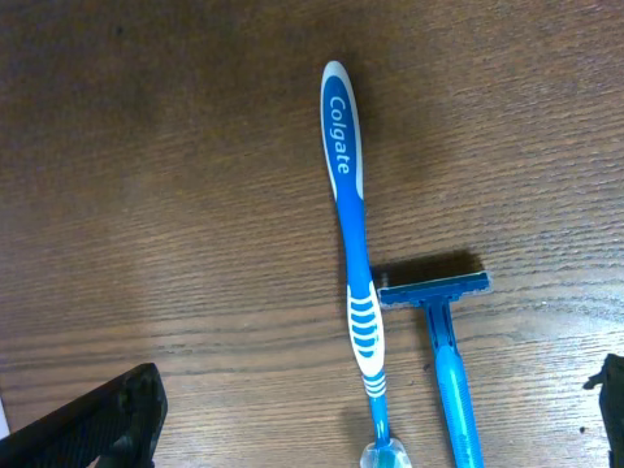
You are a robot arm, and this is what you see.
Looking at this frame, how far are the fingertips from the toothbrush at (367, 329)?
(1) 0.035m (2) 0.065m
(2)
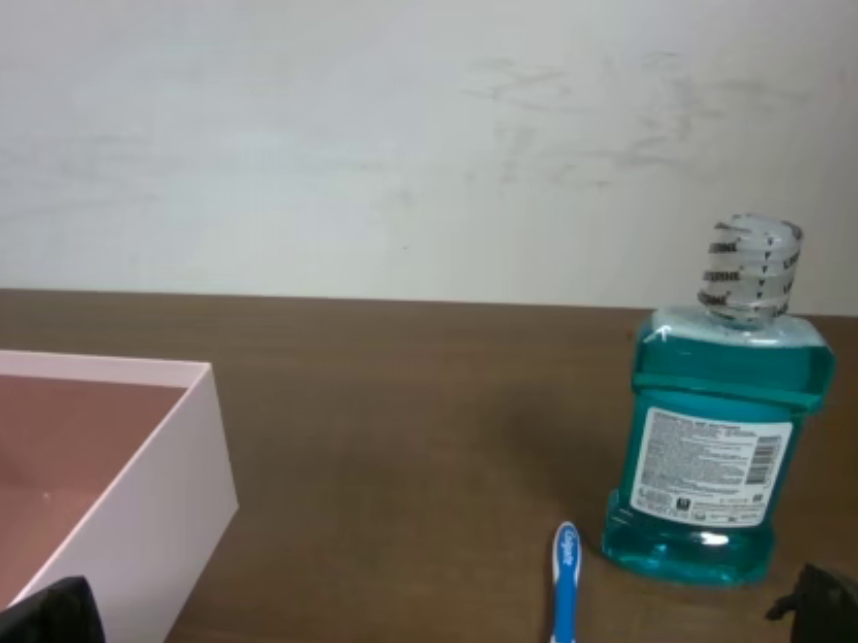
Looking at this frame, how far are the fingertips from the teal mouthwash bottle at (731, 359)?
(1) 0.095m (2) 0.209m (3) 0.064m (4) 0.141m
(2)
